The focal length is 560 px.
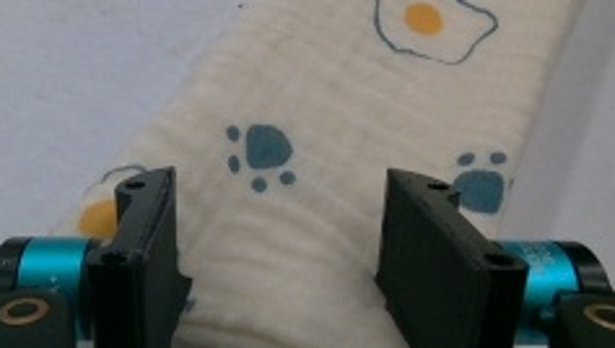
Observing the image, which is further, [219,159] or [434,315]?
[219,159]

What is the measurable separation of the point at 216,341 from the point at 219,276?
1.2 centimetres

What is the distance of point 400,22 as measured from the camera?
0.17m

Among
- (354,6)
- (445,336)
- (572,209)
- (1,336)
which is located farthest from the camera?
(354,6)

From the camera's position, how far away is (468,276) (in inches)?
2.95

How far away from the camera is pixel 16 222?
0.11 metres

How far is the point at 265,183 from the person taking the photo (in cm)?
11.6

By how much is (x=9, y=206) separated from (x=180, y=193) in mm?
41

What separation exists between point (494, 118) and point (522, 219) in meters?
0.03

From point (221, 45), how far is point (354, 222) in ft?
0.20

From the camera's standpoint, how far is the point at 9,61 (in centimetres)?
14.0

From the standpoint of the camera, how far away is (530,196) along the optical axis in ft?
0.44

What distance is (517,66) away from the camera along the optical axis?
0.518ft

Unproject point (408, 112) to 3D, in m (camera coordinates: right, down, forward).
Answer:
(0.024, -0.015, 0.140)

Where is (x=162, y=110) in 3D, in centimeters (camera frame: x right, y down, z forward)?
(-3.3, -1.5, 12.5)

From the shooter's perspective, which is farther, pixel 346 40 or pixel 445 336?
pixel 346 40

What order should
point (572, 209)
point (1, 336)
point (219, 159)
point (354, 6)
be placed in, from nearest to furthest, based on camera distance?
1. point (1, 336)
2. point (219, 159)
3. point (572, 209)
4. point (354, 6)

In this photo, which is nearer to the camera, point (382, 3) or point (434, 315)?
point (434, 315)

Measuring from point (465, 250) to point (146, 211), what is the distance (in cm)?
4.4

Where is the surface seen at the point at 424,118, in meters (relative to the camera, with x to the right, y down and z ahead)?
(0.027, -0.013, 0.140)

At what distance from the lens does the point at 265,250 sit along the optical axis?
10.3 centimetres

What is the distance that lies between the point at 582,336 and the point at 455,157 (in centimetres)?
6.5

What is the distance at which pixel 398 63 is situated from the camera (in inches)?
6.05
